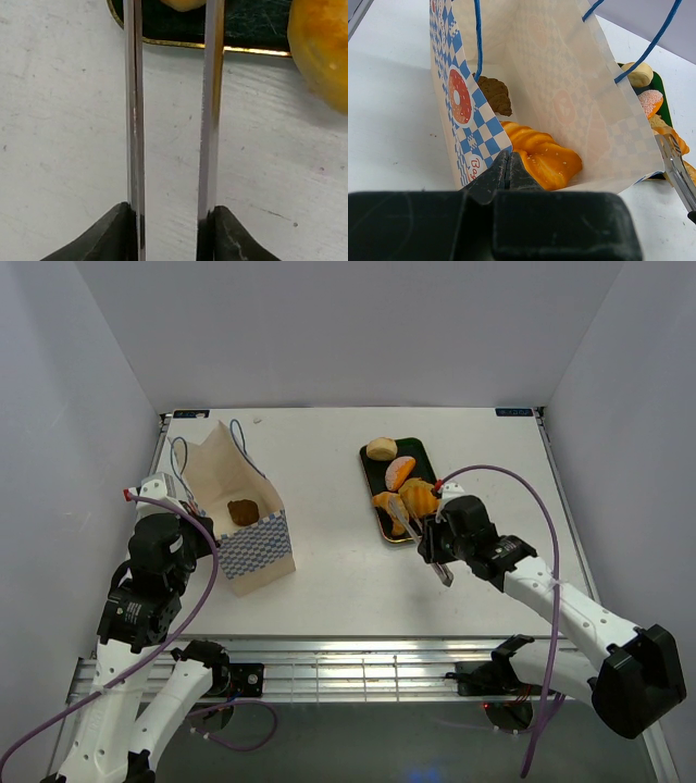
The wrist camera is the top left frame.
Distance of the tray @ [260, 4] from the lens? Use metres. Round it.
0.23 m
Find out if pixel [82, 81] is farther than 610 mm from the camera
no
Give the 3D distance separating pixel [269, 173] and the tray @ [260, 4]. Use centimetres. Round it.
9 cm
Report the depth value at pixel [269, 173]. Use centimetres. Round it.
24 cm
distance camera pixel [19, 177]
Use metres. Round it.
0.27 m
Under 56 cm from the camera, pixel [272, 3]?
yes
